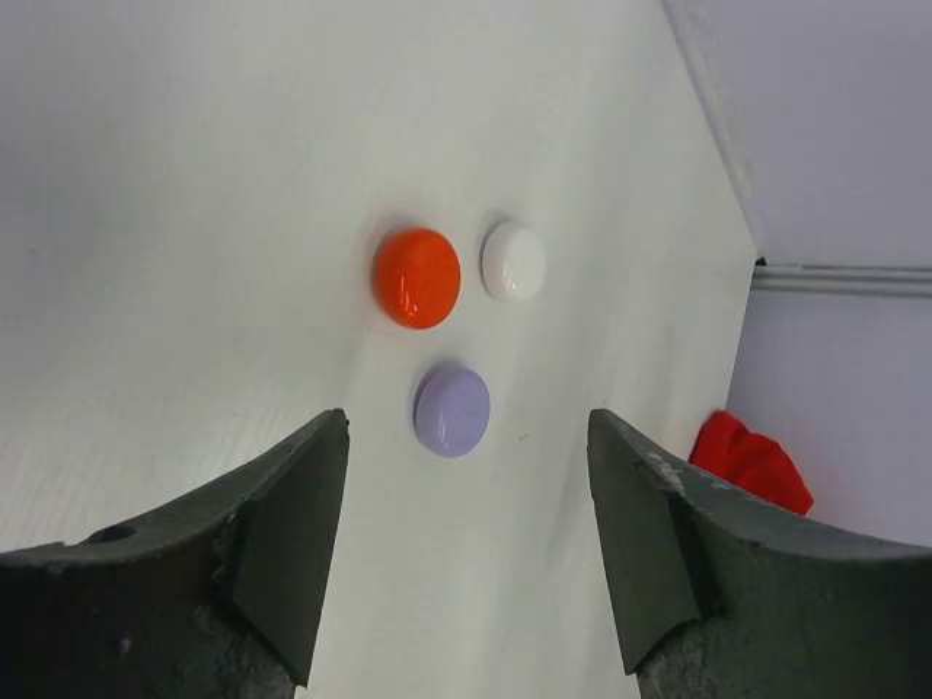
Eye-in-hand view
> Does the ray from the fingers go within 1 inch of the orange disc near 418,262? Yes or no?
No
> Determine if the end effector, advanced 9.7 inches along its pointing direction, would still be short of the orange disc near 418,262. Yes or no?
No
> What forward advance puts the fingertips level with the purple disc near 455,404, in inches?
Measured along the approach axis, the fingertips are short of the purple disc near 455,404 by 3.7 inches.
> How far is the purple disc near 455,404 displaced sideways from the gripper fingers, in inches?
Measured sideways from the fingers, the position of the purple disc near 455,404 is 0.3 inches to the left.
